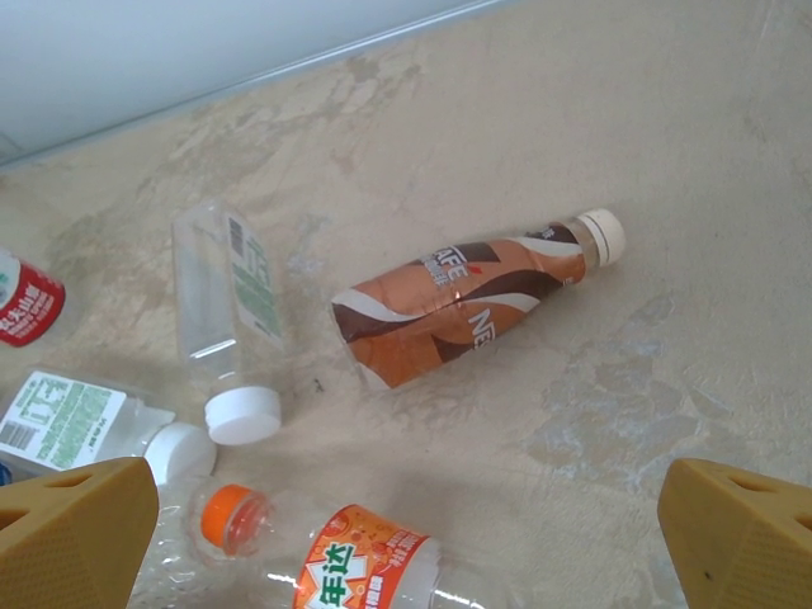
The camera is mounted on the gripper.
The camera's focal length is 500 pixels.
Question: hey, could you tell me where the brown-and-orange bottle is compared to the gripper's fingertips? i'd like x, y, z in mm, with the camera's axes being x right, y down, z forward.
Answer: [3, -24, 156]

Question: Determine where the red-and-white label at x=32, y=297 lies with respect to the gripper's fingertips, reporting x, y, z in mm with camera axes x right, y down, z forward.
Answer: [-278, -37, 276]

